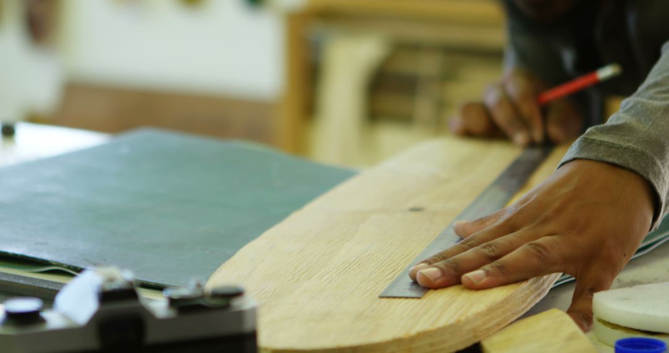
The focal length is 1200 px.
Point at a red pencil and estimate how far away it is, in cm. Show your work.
Location: (580, 83)
Endpoints: (537, 100), (619, 67)
Size in pixels = sqrt((619 - 537)^2 + (100 - 67)^2) = 88 px
True size ≈ 9.0 cm
Depth = focal length * true size / size in pixels = 1200 * 9.0 / 88 = 122.7 cm
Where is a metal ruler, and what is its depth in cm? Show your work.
Location: (472, 213)
Endpoints: (378, 296), (547, 145)
Size in pixels = sqrt((547 - 378)^2 + (296 - 145)^2) = 227 px
True size ≈ 18.9 cm
Depth = focal length * true size / size in pixels = 1200 * 18.9 / 227 = 99.9 cm
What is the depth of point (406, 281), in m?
0.823
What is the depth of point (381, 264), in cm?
85.3
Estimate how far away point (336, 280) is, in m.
0.825
